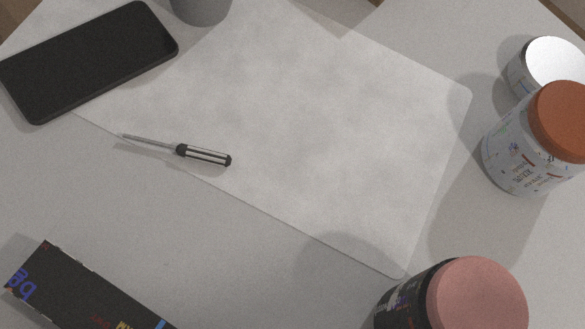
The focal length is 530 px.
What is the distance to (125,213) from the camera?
46.7 cm

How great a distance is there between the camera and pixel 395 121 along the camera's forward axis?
0.550 metres

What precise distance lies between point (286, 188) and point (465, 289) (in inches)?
7.84

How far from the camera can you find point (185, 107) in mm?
516

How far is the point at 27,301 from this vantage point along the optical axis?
39.1 centimetres

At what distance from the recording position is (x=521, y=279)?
1.655ft

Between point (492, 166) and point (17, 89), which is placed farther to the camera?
point (492, 166)

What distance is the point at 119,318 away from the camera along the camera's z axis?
1.302 feet

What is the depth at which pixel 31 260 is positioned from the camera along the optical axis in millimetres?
403

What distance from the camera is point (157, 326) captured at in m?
0.399

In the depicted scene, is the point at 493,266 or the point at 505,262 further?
the point at 505,262

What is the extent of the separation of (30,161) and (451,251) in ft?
1.298

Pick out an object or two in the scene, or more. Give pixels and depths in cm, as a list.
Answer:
- phone (86, 61): 50.9 cm
- can (544, 64): 56.9 cm
- jar (538, 141): 46.6 cm
- screwdriver (189, 151): 48.6 cm

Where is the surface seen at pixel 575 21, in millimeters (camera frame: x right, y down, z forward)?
(802, -406, 1499)

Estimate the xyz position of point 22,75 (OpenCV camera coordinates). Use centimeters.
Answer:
(-25.1, -8.3, 49.2)

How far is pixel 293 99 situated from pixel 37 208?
0.847ft

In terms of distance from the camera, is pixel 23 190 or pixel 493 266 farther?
pixel 23 190

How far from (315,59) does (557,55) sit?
10.43 inches
